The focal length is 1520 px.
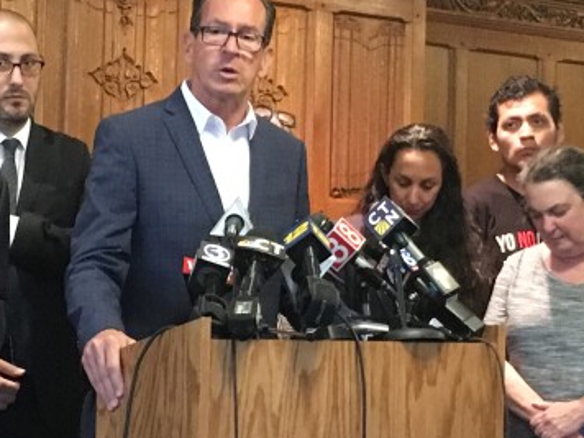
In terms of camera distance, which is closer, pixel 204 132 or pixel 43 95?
pixel 204 132

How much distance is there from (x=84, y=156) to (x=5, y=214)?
0.56m

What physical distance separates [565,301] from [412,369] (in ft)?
3.85

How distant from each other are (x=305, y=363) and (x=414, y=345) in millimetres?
190

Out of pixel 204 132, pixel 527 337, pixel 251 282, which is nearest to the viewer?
pixel 251 282

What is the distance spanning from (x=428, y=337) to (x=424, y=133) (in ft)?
5.44

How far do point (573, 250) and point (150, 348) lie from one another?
55.2 inches

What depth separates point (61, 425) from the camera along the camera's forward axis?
11.7 ft

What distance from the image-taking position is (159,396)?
2281mm

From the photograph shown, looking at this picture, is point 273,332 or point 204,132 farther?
point 204,132

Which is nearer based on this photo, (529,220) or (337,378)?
(337,378)

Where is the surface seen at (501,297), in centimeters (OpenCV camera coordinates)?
(48, 18, 351)

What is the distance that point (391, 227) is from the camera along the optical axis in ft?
7.75

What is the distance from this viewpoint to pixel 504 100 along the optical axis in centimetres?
408

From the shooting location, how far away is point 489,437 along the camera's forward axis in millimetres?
2384

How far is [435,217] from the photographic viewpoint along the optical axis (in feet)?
12.8

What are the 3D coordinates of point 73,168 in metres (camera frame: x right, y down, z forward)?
(-0.53, -0.12, 3.68)

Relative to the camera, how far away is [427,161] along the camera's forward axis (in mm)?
3880

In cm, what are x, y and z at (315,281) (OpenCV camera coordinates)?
(4, 9, 230)

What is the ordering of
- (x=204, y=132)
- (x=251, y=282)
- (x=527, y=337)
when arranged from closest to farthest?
(x=251, y=282) < (x=204, y=132) < (x=527, y=337)

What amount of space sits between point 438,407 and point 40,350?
1496mm

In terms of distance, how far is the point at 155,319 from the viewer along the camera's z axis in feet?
9.10

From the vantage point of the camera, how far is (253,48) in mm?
2780
